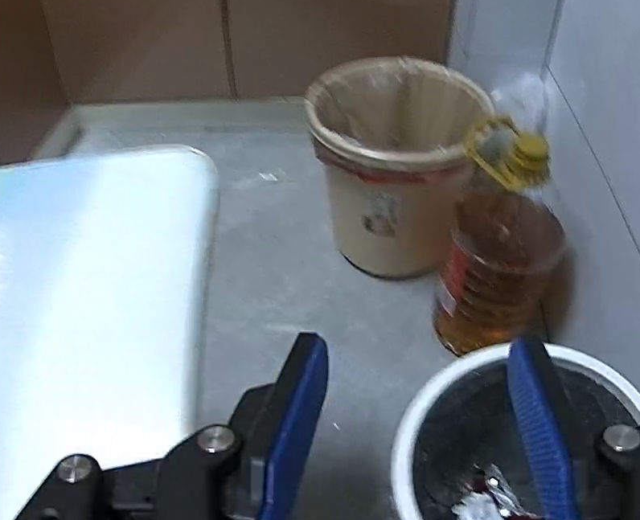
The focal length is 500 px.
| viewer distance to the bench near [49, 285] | 25 centimetres |
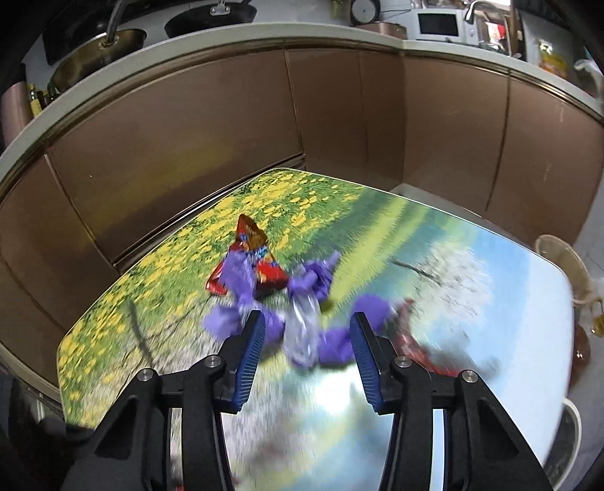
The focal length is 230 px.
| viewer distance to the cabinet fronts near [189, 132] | 38 centimetres |
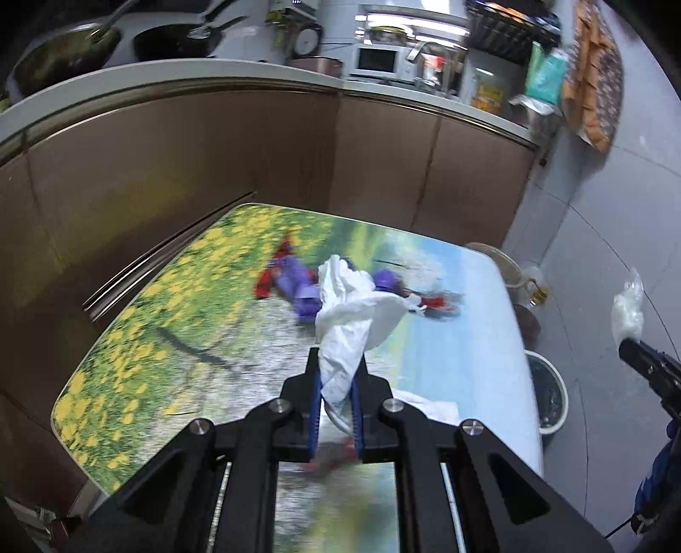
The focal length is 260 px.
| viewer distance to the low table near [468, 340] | 32 centimetres |
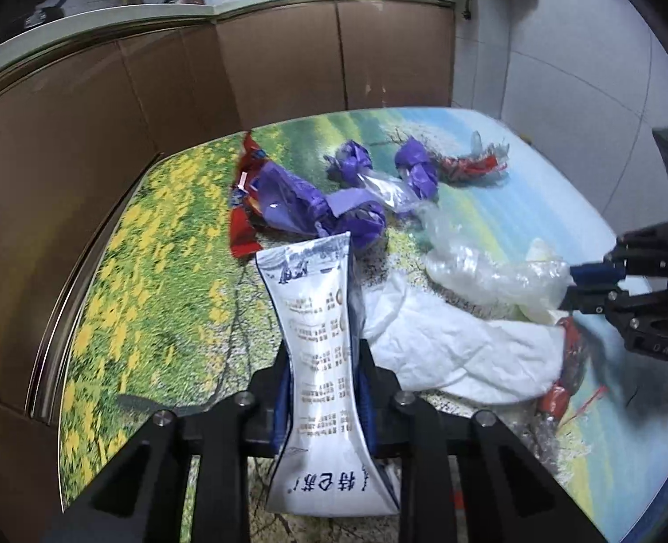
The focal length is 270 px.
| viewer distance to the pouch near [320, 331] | 11 centimetres |
